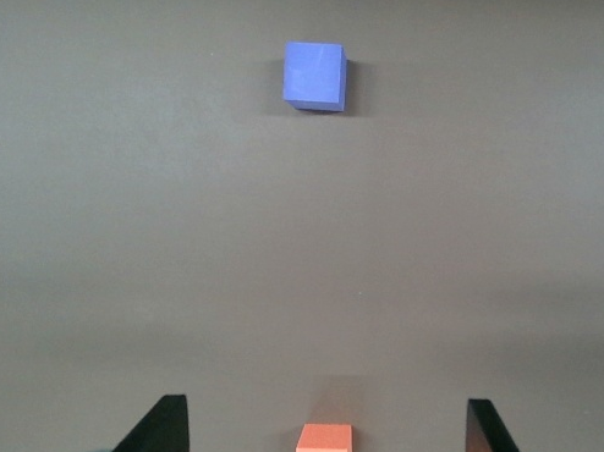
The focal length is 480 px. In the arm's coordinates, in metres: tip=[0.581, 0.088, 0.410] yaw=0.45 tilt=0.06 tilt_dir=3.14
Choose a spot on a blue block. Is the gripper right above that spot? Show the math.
Blue block: at (314, 67)
Spot straight below the gripper: (370, 254)
Error right in the image ≈ -0.053 m
Error up in the image ≈ 0.205 m
Image right, in the arm's axes = (cos(yaw), sin(yaw)) = (cos(0.45), sin(0.45)) = (0.900, 0.435)
Image up, in the arm's axes = (-sin(yaw), cos(yaw)) = (-0.435, 0.900)
Move = error right · image right + error up · image up = -0.053 · (0.900, 0.435) + 0.205 · (-0.435, 0.900) = (-0.137, 0.161) m
New position = tip + move = (0.581, 0.088) + (-0.137, 0.161) = (0.444, 0.249) m
Length of the move = √((-0.137)² + 0.161²) = 0.211 m
Lined up (within 0.02 m)? 0.211 ≥ 0.02, so no
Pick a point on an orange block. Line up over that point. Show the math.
Orange block: at (325, 444)
Spot straight below the gripper: (370, 254)
Error right in the image ≈ -0.055 m
Error up in the image ≈ -0.223 m
Image right, in the arm's axes = (cos(yaw), sin(yaw)) = (cos(0.45), sin(0.45)) = (0.900, 0.435)
Image up, in the arm's axes = (-sin(yaw), cos(yaw)) = (-0.435, 0.900)
Move = error right · image right + error up · image up = -0.055 · (0.900, 0.435) + (-0.223) · (-0.435, 0.900) = (0.048, -0.225) m
New position = tip + move = (0.581, 0.088) + (0.048, -0.225) = (0.629, -0.137) m
Length of the move = √(0.048² + (-0.225)²) = 0.230 m
Lined up before moving (within 0.02 m)? 0.230 ≥ 0.02, so no
